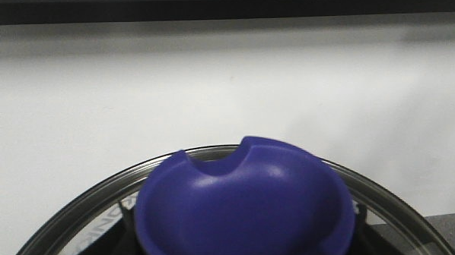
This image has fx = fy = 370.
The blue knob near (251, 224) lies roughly 1.1 cm from the fingertips.
